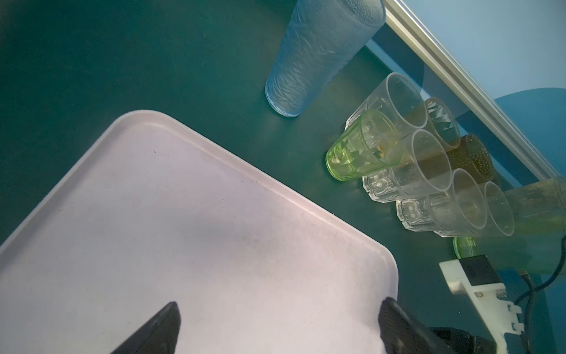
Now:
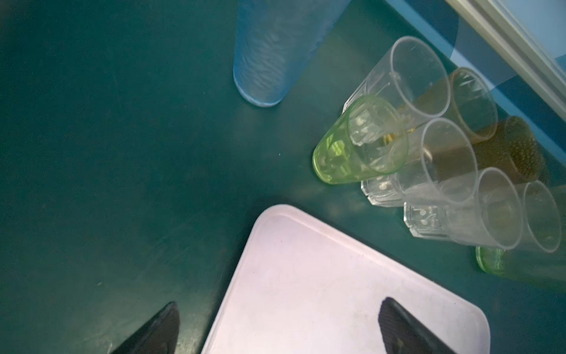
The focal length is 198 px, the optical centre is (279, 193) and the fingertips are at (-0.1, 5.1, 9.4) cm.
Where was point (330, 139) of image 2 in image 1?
[343, 141]
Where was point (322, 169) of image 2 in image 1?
[334, 167]
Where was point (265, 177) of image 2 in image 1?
[289, 170]
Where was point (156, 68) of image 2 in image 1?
[208, 80]
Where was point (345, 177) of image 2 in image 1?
[351, 173]
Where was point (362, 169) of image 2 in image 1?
[368, 163]
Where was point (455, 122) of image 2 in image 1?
[433, 134]
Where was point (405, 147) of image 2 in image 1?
[399, 150]
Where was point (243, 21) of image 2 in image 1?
[287, 49]
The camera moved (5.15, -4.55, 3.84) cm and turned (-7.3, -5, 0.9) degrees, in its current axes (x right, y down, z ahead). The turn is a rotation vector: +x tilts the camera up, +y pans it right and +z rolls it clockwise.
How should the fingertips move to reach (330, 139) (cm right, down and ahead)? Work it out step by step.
In image 1: (343, 141)
Lens distortion: small
With the camera's turn undone = (343, 141) rotated by (7.3, 5, -0.9) degrees = (365, 109)
Disparity in x = 365 - 330 = 35 px
Pixels from centre = 365 - 279 = 86 px
Depth = (focal length * move right - pixels from centre * move ahead) / disparity = (198 * 5.15 - 86 * 3.84) / 35 = (1019.7 - 330.24) / 35 = 689.46 / 35 = 19.7 cm
Right of the camera: about 5.1 cm
Down from the camera: about -5.0 cm
Offset = (right, down, depth) - fingertips = (5.1, -5.0, 19.7) - (-0.1, 5.1, 9.4) = (5.2, -10.1, 10.3) cm
Between the fingers? no
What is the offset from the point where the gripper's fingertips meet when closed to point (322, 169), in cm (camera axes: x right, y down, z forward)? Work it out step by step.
In image 1: (334, 167)
Lens distortion: small
With the camera's turn undone = (334, 167) rotated by (7.3, 5, -0.9) degrees = (354, 139)
Disparity in x = 354 - 322 = 32 px
Pixels from centre = 354 - 279 = 75 px
Depth = (focal length * move right - pixels from centre * move ahead) / disparity = (198 * 5.15 - 75 * 3.84) / 32 = (1019.7 - 288) / 32 = 731.7 / 32 = 22.9 cm
Right of the camera: about 5.0 cm
Down from the camera: about -2.6 cm
Offset = (right, down, depth) - fingertips = (5.0, -2.6, 22.9) - (-0.1, 5.1, 9.4) = (5.1, -7.7, 13.5) cm
Between the fingers? no
